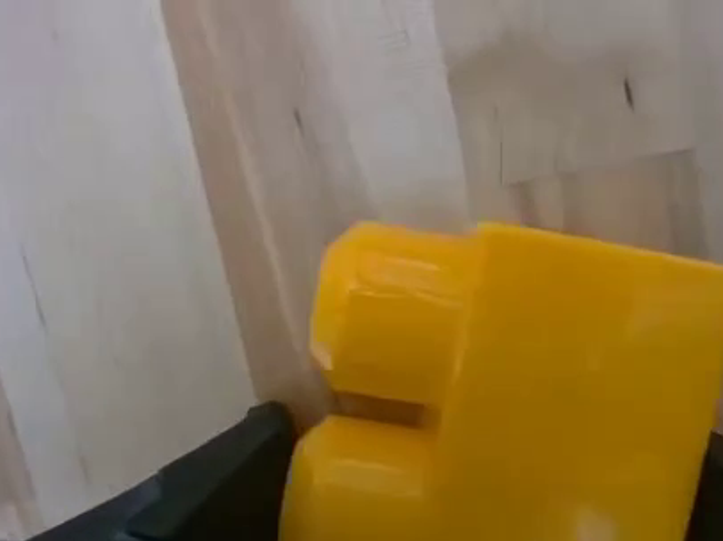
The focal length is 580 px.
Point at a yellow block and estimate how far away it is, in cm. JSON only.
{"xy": [551, 410], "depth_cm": 7.5}
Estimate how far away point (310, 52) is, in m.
0.099
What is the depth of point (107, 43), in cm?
9.6
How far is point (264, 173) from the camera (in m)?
0.101
